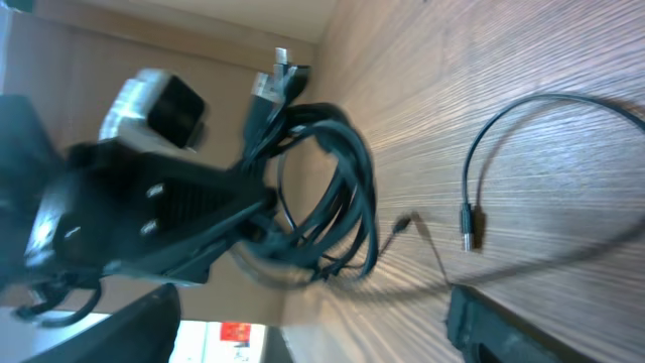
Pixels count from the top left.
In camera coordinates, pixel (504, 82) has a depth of 22.8 centimeters.
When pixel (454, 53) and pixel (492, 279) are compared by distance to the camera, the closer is pixel (492, 279).
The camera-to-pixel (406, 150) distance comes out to 34.8 centimeters.
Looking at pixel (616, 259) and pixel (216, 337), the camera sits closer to pixel (616, 259).
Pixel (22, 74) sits 79.1 centimeters from the camera.
